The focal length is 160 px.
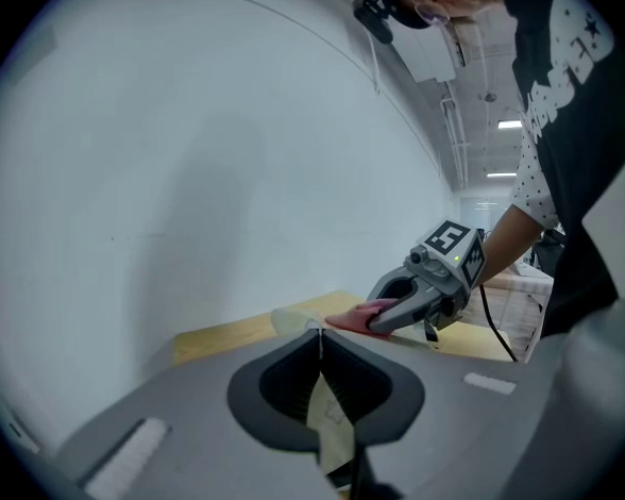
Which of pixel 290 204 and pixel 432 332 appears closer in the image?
pixel 432 332

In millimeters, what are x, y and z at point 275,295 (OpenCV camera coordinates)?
(-118, 145, 499)

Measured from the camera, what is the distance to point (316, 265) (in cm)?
59.4

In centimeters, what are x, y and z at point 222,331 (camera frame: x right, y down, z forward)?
(-23.5, 21.1, 36.4)

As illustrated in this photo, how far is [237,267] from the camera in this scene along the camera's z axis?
42.0 centimetres

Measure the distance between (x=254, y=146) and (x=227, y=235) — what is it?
0.891 ft

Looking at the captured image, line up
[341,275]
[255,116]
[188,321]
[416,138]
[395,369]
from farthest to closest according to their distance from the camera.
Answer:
1. [416,138]
2. [341,275]
3. [255,116]
4. [188,321]
5. [395,369]

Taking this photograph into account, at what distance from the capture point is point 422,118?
1631 mm

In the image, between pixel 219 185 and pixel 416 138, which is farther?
pixel 416 138

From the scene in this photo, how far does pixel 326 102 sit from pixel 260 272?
0.759m

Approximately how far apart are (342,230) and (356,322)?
1.685 ft

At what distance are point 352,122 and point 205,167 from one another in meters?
0.719

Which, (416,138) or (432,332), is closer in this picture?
(432,332)

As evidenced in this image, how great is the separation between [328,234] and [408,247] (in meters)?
0.954

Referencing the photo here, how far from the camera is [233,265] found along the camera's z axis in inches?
16.19

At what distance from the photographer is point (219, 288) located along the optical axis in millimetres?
391

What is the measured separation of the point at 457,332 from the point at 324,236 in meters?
0.514

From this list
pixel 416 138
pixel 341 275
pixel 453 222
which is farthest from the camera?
pixel 416 138

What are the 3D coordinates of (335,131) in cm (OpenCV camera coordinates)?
(9.6, -52.0, 60.3)

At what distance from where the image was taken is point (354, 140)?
0.685 meters

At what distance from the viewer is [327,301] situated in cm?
56.6

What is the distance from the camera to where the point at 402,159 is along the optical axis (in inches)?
42.32

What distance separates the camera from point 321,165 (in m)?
0.570
